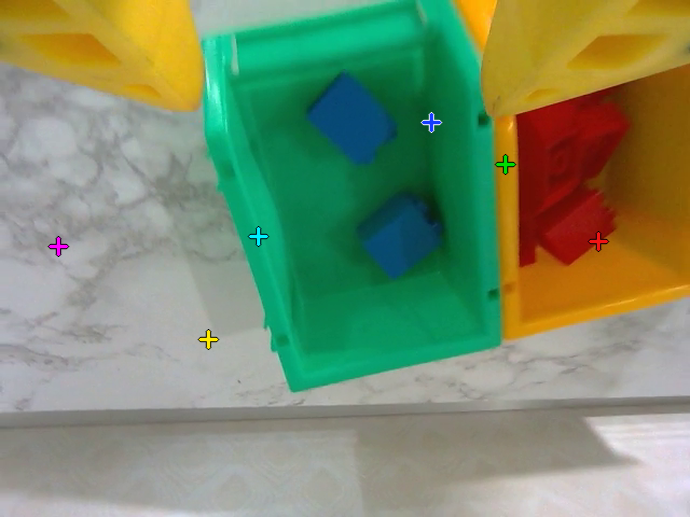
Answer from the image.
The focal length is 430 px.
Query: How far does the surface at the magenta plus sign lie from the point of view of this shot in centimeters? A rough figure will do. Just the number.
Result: 26
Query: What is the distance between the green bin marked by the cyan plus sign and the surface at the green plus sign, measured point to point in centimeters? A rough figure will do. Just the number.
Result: 12
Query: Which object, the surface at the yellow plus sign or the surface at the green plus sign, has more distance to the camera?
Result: surface at the yellow plus sign
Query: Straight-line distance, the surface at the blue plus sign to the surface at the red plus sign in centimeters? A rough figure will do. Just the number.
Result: 13
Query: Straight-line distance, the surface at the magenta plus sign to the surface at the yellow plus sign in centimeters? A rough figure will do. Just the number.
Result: 11
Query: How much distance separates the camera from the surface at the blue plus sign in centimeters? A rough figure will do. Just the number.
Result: 24
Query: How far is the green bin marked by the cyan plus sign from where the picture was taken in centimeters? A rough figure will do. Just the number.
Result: 19
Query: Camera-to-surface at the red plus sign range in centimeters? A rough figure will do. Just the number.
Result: 27
